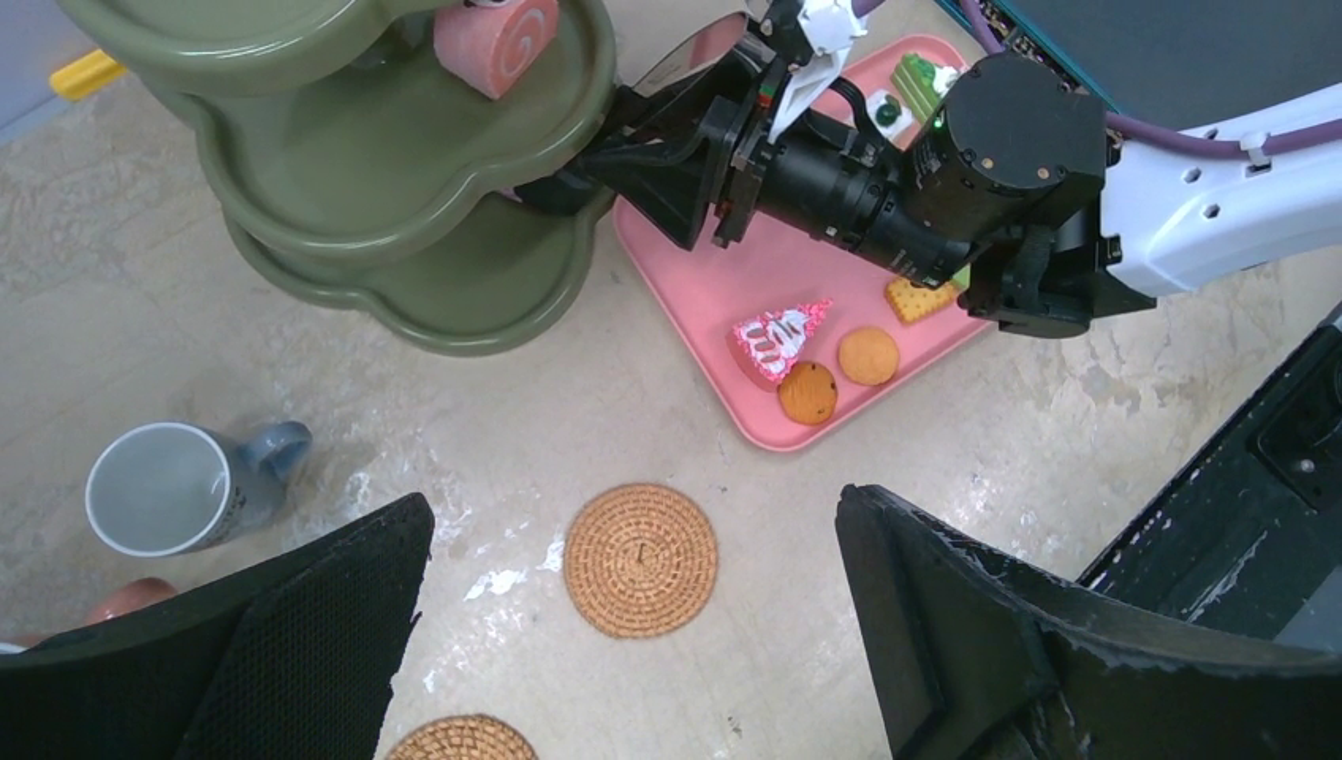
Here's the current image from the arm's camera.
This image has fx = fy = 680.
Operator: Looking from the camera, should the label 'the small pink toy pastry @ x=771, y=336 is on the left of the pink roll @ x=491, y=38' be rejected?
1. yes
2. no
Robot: 1
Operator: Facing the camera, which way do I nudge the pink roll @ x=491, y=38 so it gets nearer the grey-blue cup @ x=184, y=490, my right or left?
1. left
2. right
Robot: 2
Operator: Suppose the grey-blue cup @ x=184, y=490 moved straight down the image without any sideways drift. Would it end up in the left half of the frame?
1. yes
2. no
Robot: 1
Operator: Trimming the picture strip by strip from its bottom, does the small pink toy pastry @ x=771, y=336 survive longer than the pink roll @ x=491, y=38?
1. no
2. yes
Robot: 1
